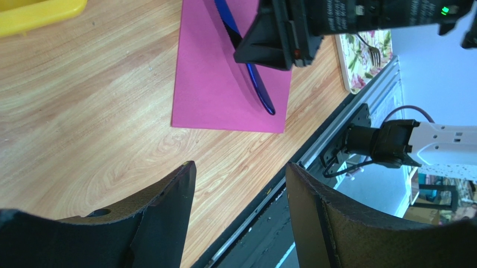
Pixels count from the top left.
Q: If this photo were printed as a transparency, would the yellow bin at pixel column 25, row 14 appear on the left or right when viewed face-up?
A: left
Q: If this image were projected onto a see-through screen, is the yellow bin at pixel column 25, row 14 on the left or right for viewers behind the screen?
A: right
